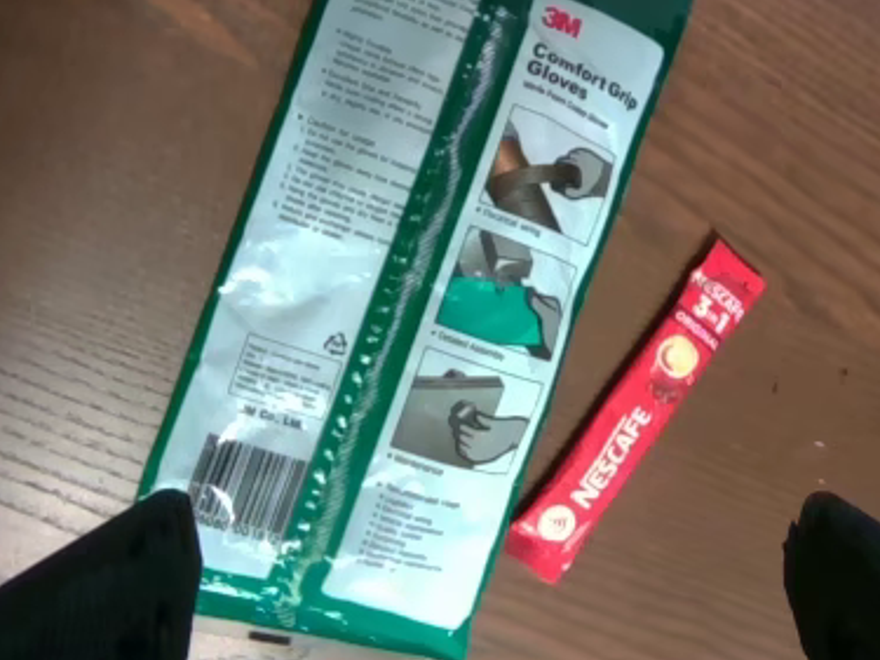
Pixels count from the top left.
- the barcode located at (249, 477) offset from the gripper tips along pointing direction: 137 mm.
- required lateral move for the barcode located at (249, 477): Left.
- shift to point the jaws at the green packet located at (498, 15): Right by 4 mm, up by 31 mm.
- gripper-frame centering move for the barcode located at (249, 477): Left by 83 mm, down by 113 mm.
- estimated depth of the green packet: 282 mm.
